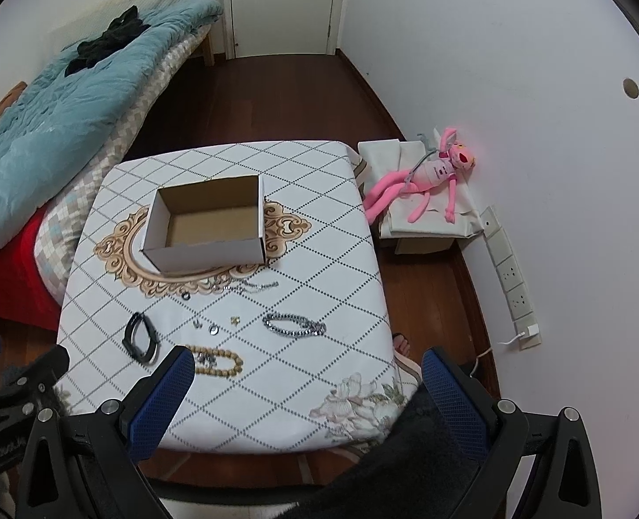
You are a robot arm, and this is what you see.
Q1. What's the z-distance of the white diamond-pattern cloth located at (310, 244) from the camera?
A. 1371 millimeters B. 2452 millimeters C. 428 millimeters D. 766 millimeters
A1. C. 428 millimeters

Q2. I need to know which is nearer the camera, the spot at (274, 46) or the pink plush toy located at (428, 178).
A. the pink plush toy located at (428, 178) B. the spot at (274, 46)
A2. A. the pink plush toy located at (428, 178)

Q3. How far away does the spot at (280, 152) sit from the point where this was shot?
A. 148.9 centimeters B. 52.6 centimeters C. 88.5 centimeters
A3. B. 52.6 centimeters

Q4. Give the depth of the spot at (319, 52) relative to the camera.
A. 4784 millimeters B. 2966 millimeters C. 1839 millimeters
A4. C. 1839 millimeters

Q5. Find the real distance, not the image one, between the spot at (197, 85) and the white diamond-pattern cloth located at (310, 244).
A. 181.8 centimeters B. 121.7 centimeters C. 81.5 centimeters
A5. A. 181.8 centimeters

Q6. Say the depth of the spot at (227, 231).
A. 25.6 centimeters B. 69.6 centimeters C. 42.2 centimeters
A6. C. 42.2 centimeters

